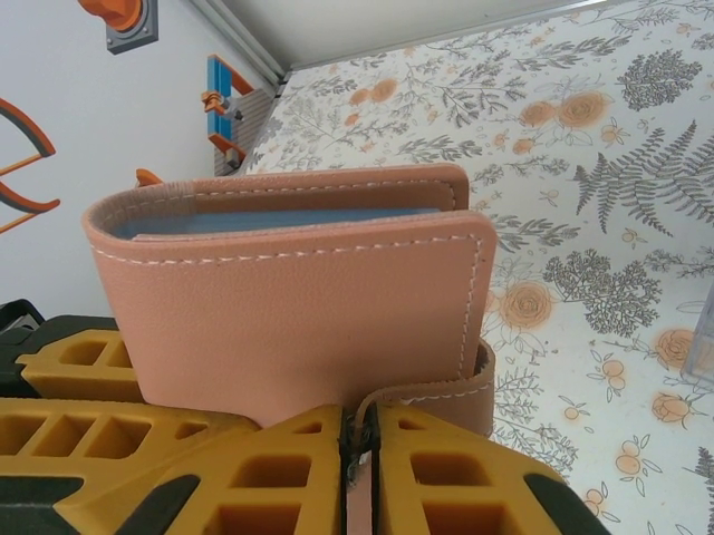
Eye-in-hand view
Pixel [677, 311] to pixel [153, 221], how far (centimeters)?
approx 33.6 cm
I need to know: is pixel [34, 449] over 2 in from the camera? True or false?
True
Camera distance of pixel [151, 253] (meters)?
Roughly 0.070 m from the viewpoint.
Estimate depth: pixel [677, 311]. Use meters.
Depth: 0.296 m.
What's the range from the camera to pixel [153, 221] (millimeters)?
Pixel [153, 221] sits about 81 mm away.
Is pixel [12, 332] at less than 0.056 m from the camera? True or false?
False
